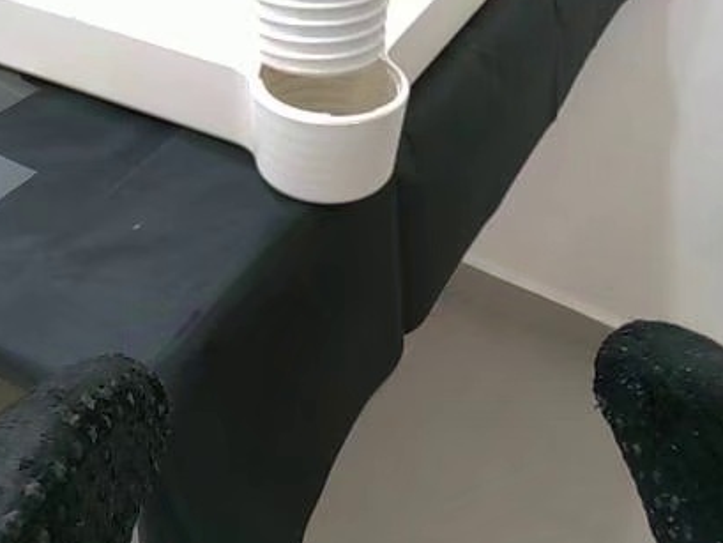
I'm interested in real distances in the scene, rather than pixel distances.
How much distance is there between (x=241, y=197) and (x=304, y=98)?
1.70 inches

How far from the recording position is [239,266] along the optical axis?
9.45 inches

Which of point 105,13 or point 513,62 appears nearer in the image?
point 105,13

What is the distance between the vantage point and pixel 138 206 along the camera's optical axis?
10.29 inches

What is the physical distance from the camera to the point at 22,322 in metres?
0.222

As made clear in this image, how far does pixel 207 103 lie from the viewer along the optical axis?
288 millimetres

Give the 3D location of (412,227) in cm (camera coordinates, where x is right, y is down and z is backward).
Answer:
(2.3, -1.9, -32.5)

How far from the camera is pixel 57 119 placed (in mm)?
300

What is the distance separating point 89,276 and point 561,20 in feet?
1.192

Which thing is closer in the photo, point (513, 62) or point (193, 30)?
point (193, 30)

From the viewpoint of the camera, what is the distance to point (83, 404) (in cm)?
7.9

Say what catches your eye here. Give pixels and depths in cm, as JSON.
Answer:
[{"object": "round corner socket", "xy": [326, 130], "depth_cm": 24.6}]

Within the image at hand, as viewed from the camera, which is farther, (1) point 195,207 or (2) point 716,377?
(1) point 195,207

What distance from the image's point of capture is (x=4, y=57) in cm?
32.3

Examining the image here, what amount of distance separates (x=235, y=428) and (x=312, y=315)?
0.176 ft

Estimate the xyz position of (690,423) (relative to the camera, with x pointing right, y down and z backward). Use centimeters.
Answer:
(3.7, 1.7, -8.2)

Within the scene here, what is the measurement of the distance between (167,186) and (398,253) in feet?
0.343

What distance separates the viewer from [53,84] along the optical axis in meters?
0.323
